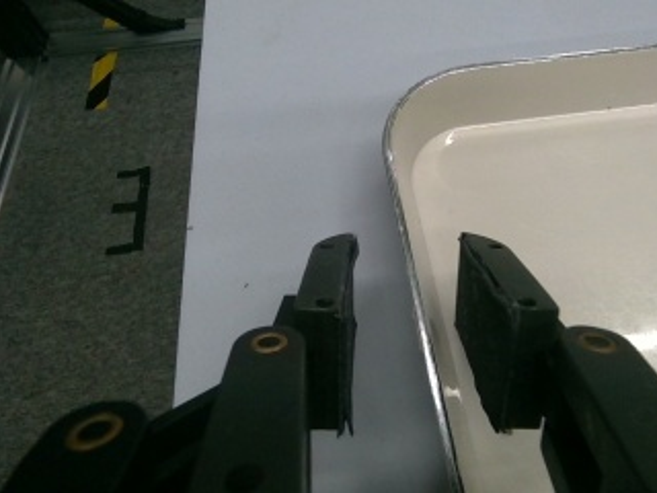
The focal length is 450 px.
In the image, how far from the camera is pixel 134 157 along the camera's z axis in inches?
38.15

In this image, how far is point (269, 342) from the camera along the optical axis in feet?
0.234

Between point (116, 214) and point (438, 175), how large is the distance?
0.897 metres

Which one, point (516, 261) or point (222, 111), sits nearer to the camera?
point (516, 261)

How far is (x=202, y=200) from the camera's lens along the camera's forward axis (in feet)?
0.446

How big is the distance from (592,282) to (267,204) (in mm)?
92

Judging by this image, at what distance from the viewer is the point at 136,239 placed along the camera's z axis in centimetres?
87.7

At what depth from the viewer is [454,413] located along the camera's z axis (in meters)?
0.098

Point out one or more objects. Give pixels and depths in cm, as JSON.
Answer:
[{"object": "plate", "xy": [625, 185], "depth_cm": 12.4}]

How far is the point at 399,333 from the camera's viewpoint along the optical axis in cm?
11.1

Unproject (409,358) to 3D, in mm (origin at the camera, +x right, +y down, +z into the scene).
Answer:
(20, 27, 107)

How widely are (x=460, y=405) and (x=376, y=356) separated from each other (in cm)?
2.3

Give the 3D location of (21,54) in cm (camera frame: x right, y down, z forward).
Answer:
(-72.3, -45.4, 110.4)

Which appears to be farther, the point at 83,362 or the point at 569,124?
the point at 83,362

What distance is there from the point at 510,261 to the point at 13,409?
903mm

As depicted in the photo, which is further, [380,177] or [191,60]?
[191,60]

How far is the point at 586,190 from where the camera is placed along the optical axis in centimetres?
12.4

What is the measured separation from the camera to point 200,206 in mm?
135
